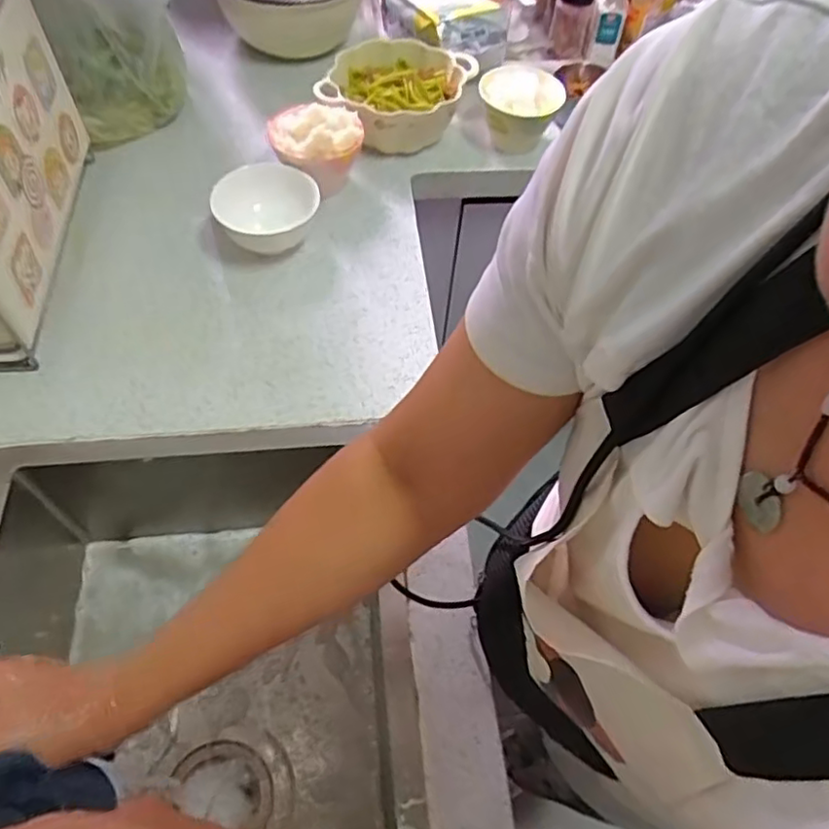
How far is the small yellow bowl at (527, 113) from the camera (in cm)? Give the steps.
Opposite edges: (521, 63), (521, 154)
Real size ~ 13.3 cm
Size in pixels = 154 - 63 = 91 px
Focal length ~ 650 px
Depth = focal length * real size / size in pixels = 650 * 13.3 / 91 = 95.0 cm
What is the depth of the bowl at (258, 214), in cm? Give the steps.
Opposite edges: (209, 207), (319, 207)
Real size ~ 13.6 cm
Size in pixels = 319 - 209 = 110 px
Depth = focal length * real size / size in pixels = 650 * 13.6 / 110 = 80.4 cm
